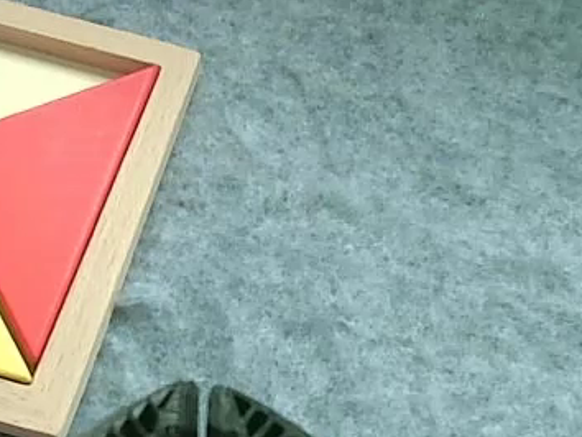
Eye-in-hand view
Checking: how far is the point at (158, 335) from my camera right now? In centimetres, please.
around 18.2 centimeters
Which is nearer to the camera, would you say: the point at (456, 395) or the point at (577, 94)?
the point at (456, 395)
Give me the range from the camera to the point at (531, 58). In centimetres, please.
around 26.0 centimeters
